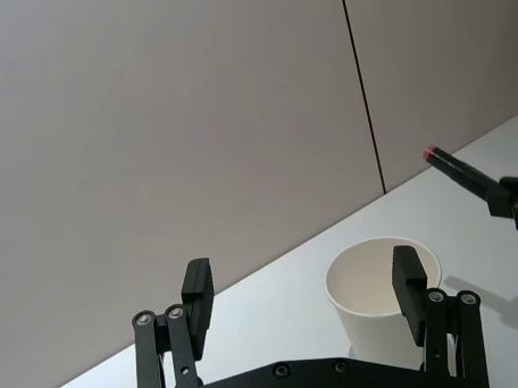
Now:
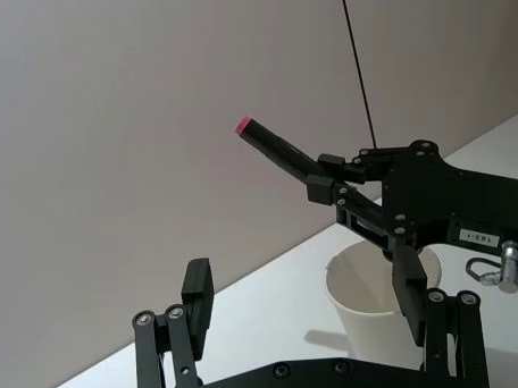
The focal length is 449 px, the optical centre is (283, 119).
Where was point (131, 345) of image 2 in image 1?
[131, 345]
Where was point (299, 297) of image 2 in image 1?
[300, 297]
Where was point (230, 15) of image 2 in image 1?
[230, 16]
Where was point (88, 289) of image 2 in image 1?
[89, 290]
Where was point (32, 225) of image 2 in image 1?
[34, 225]
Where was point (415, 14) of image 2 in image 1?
[415, 14]
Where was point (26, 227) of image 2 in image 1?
[28, 227]
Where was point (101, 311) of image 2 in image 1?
[103, 311]
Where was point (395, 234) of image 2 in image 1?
moved
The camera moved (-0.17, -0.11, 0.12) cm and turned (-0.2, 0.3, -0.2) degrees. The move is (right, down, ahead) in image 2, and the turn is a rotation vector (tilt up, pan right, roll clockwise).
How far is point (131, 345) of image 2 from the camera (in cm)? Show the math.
Same point in image 1: (131, 345)
Lens distortion: small
Corrected for the turn = (131, 345) rotated by (0.2, -0.3, 0.2) degrees = (128, 343)
Parallax in x = 128 - 131 = -3 px, too small to triangulate
Estimated depth: about 47.8 cm
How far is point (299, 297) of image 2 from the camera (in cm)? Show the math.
Same point in image 1: (300, 297)
Lens distortion: small
Corrected for the turn = (300, 297) rotated by (0.2, -0.3, 0.2) degrees = (297, 295)
Parallax in x = 297 - 299 = -2 px, too small to triangulate
Estimated depth: about 48.1 cm
